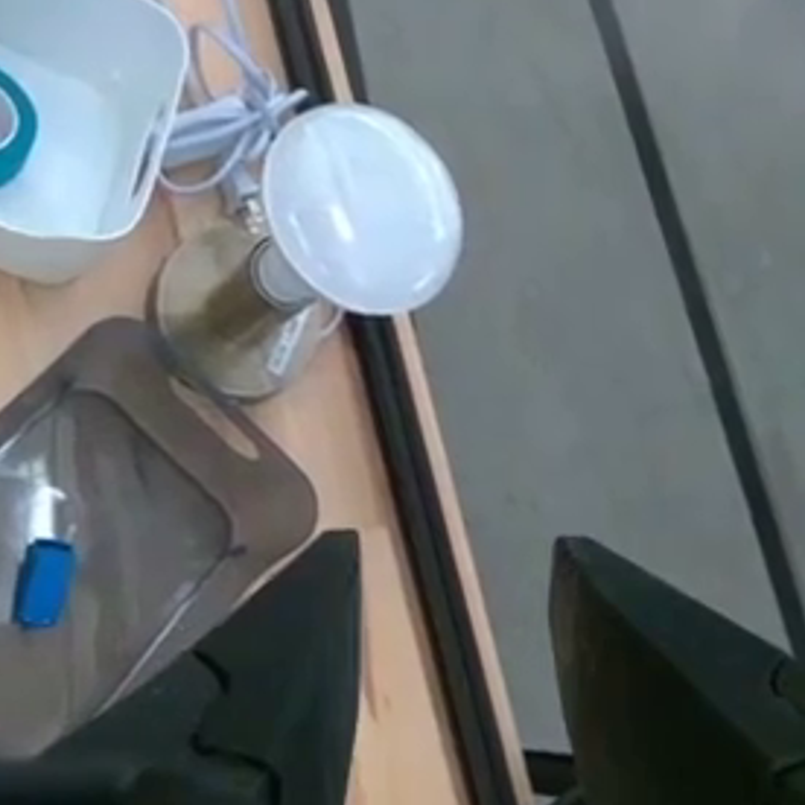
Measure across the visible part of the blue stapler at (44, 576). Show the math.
Actual span ≈ 4.2 cm
Edges: (36, 627), (51, 538)
Span in pixels = √((51 − 36)² + (627 − 538)²) = 90 px
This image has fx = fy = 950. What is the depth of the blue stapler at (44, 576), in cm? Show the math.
Distance = focal length × actual span / span in pixels = 950 × 4.2 / 90 = 44.3 cm
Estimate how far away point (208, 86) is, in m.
0.571
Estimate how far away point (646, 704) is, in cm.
7.8
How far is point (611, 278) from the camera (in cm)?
204.5
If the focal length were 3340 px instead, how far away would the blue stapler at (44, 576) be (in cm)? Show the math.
Distance = focal length × actual span / span in pixels = 3340 × 4.2 / 90 = 155.9 cm
